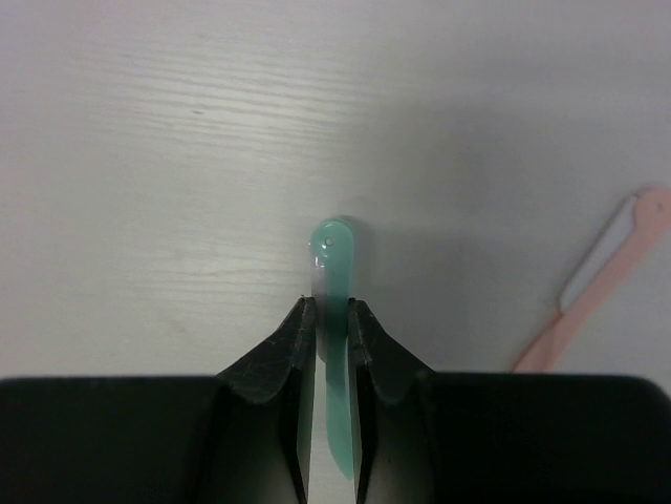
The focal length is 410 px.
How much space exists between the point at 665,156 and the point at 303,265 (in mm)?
131

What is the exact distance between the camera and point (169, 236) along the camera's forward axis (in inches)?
6.23

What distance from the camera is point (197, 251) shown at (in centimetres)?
15.9

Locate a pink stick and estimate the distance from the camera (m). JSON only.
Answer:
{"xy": [603, 273], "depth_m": 0.150}

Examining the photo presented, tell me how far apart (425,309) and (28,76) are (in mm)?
168

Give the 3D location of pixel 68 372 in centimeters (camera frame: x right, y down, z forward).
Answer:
(-11.4, 5.3, 17.6)

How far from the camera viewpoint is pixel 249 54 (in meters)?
0.14

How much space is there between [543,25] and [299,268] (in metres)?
0.12

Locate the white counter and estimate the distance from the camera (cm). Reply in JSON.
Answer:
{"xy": [157, 158], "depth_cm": 15.1}

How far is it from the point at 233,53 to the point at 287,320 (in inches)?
3.66

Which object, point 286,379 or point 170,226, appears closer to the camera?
point 286,379

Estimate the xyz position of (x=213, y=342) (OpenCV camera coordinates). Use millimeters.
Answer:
(-48, 38, 169)

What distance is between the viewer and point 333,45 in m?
0.14

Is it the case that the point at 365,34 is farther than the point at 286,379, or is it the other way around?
the point at 365,34

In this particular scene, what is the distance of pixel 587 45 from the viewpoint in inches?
5.23

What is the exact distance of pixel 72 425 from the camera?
0.03 m

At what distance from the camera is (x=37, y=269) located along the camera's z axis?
16.5cm

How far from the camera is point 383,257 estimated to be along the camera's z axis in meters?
0.15
